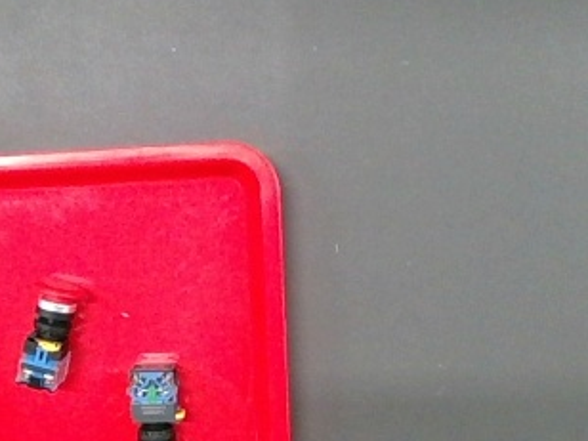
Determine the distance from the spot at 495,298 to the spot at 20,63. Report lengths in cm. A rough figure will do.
About 40 cm

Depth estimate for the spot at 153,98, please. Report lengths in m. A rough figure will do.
About 0.55 m

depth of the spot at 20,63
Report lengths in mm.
About 540 mm

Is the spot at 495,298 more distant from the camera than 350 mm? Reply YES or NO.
YES

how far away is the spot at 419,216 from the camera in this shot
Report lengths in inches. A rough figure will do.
About 22 in

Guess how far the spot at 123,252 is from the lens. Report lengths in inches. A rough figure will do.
About 22 in

